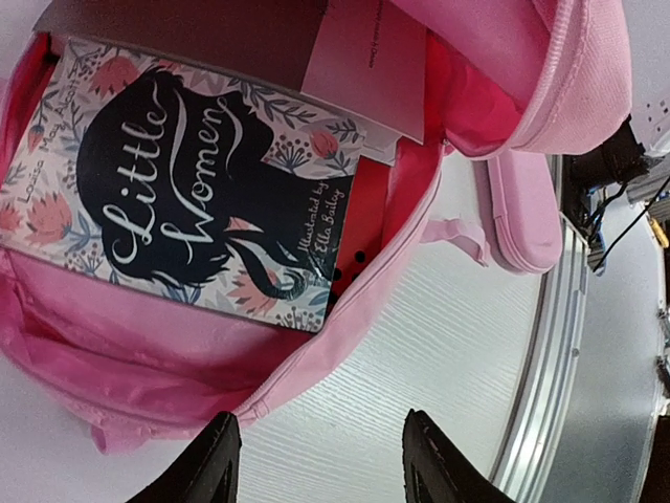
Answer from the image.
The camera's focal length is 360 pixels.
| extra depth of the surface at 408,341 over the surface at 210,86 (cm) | 9.2 |
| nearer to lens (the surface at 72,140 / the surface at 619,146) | surface at 72,140 |
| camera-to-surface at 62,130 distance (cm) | 15.5 |
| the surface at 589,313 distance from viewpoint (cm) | 40.4 |
